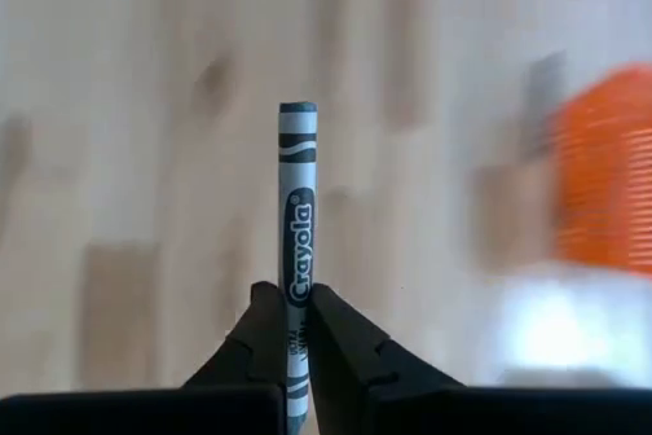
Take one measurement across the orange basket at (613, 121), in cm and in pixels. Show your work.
Real span ≈ 14.2 cm
Opposite edges: (612, 75), (612, 267)
Apparent span = 267 - 75 = 192 px
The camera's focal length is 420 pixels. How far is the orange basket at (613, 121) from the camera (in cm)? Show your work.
Distance = focal length * real span / apparent span = 420 * 14.2 / 192 = 31.1 cm
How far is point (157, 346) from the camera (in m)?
0.231
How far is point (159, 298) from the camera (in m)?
0.233
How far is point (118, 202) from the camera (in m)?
0.231
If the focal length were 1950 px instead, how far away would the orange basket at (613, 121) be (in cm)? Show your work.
Distance = focal length * real span / apparent span = 1950 * 14.2 / 192 = 144.2 cm
